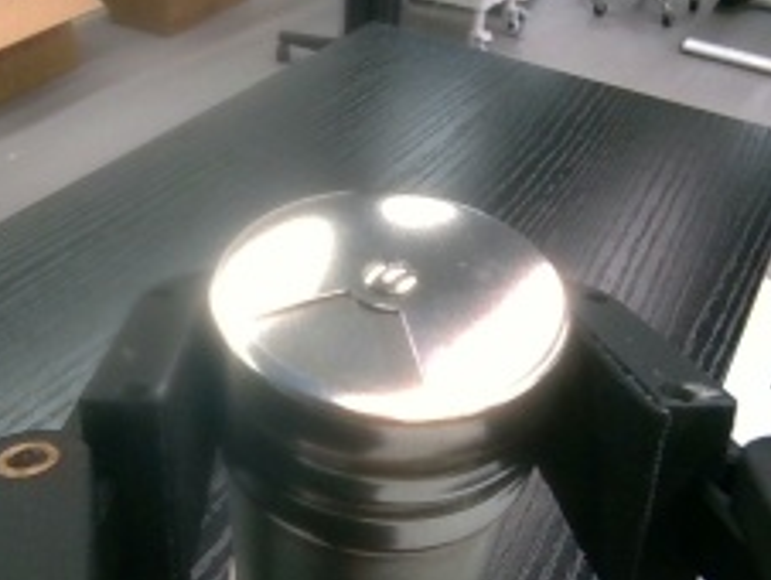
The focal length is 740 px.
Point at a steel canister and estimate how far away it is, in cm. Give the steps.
Pixel: (390, 308)
Endpoints: (223, 452), (520, 452)
Size in pixels = 520 - 223 = 297 px
Actual size: about 3.1 cm
Distance from the camera = focal length * actual size / size in pixels = 740 * 3.1 / 297 = 7.7 cm
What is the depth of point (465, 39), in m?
2.601
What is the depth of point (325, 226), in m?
0.088
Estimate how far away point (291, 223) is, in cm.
8.8
